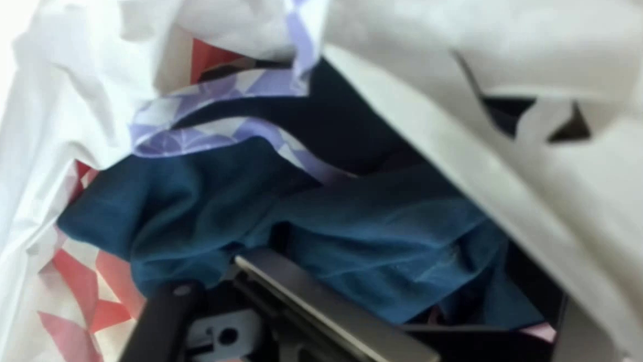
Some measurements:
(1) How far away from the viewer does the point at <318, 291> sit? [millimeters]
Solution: Looking through the camera, the point at <318, 291> is about 96 mm away.
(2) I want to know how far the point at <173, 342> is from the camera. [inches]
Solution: Measured from the camera, the point at <173, 342> is 3 in away.
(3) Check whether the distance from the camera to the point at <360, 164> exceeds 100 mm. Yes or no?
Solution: Yes
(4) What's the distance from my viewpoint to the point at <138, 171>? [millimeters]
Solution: Looking through the camera, the point at <138, 171> is about 173 mm away.
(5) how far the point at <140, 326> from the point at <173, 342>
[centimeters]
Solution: Measured point to point, the point at <140, 326> and the point at <173, 342> are 1 cm apart.
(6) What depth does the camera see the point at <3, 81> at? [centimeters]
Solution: The point at <3, 81> appears at a camera distance of 21 cm.
